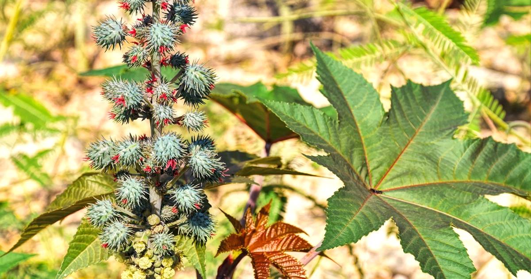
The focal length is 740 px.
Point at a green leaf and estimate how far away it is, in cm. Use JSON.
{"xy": [255, 109], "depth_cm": 52.7}
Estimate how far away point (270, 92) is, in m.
0.57
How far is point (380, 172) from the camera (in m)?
0.47
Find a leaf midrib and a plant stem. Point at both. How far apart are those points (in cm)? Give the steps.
Leaf midrib: at (356, 127), depth ≈ 47.7 cm
Plant stem: at (255, 188), depth ≈ 52.0 cm
Offset across the image ≈ 7.8 cm
Depth offset = 52.0 - 47.7 = 4.3 cm
Total distance = √(offset across the image² + depth offset²) = √(7.8² + 4.3²) = 8.9 cm
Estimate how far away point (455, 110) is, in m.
0.48
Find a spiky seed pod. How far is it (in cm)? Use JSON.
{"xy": [197, 84], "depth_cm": 37.0}
